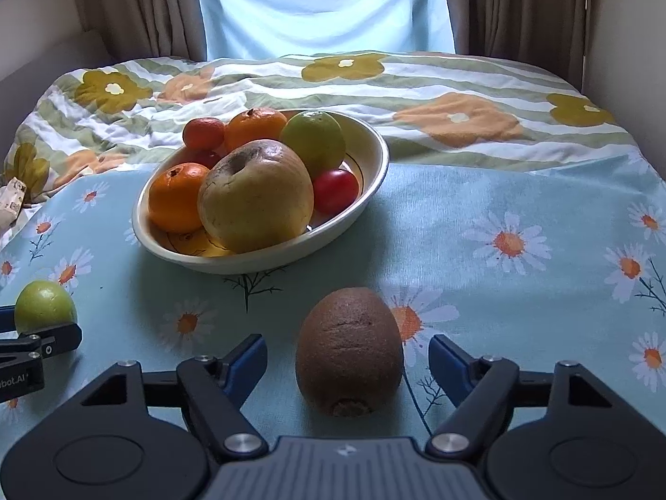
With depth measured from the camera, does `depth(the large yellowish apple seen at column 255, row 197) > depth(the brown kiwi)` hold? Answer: yes
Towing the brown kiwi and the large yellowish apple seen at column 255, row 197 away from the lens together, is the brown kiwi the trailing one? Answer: yes
